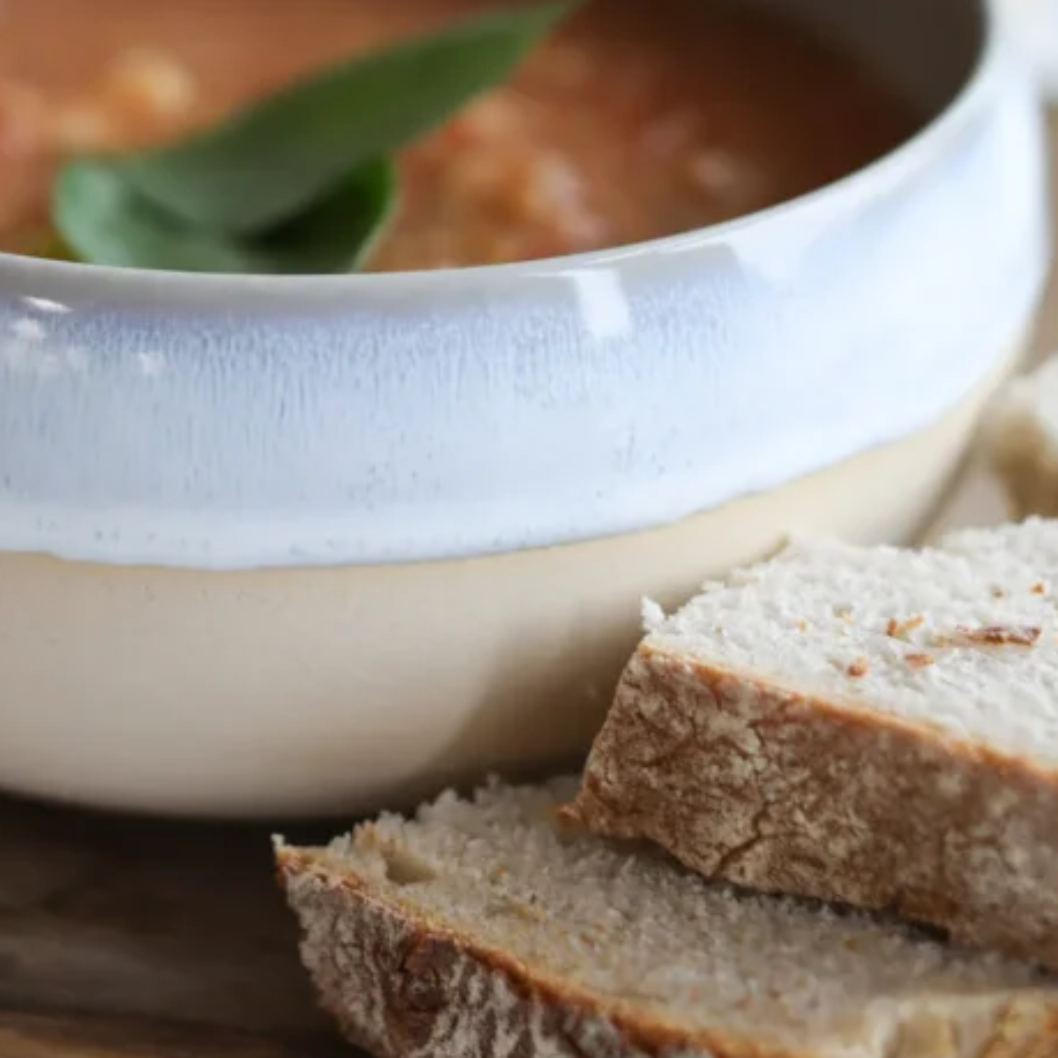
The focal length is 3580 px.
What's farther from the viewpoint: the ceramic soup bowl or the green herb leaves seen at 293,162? green herb leaves
